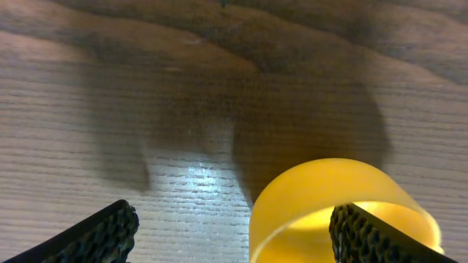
Prompt: Work out how far the gripper fingertips are from the yellow scoop at [327, 183]. I need it in cm.
Response: 3.9

